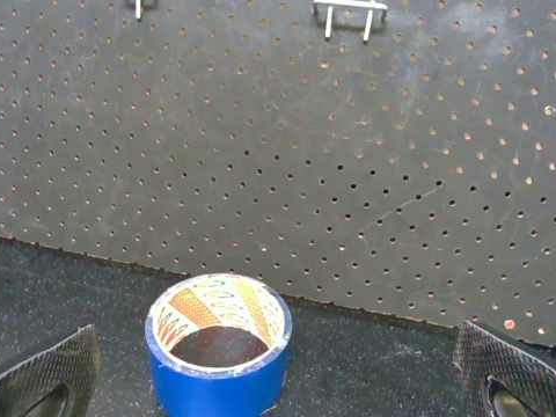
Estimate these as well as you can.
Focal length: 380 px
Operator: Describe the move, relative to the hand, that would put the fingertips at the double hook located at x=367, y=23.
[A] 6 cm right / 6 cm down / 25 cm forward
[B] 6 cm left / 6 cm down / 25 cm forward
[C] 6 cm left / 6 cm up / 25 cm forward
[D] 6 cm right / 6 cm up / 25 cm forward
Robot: D
